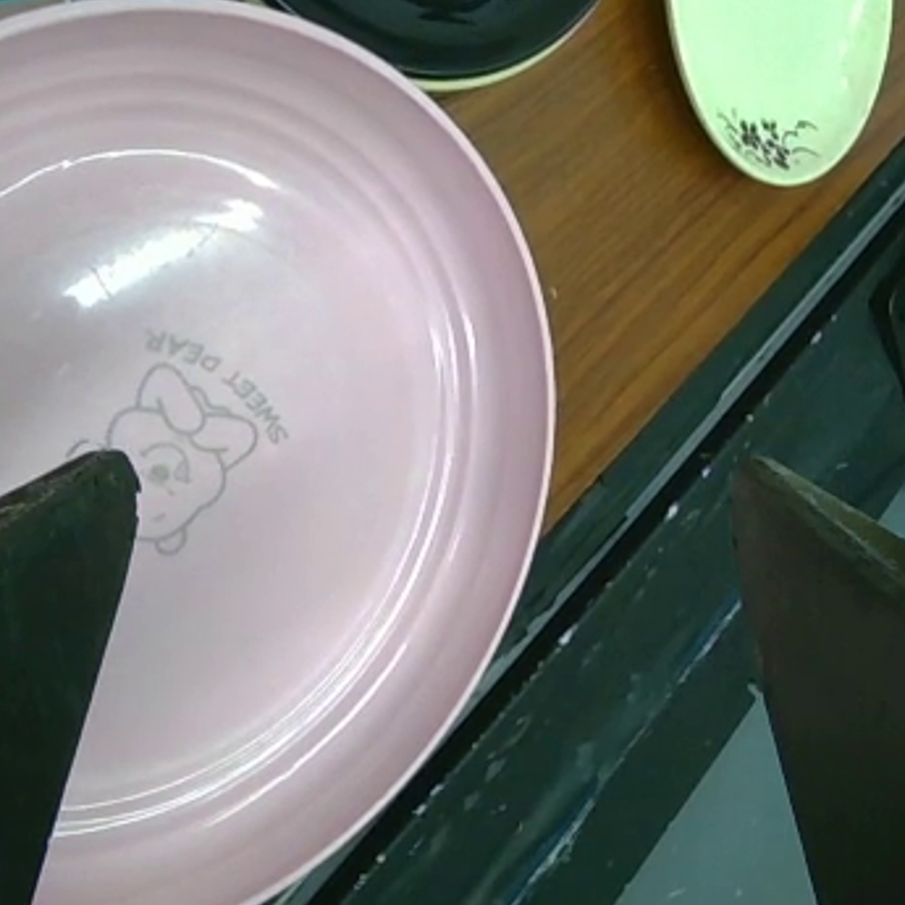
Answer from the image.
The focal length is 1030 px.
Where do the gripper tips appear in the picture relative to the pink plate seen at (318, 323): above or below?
below
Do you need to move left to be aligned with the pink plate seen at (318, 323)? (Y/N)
Y
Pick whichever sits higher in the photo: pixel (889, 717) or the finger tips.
the finger tips
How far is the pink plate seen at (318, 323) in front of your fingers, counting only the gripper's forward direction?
8.4 cm
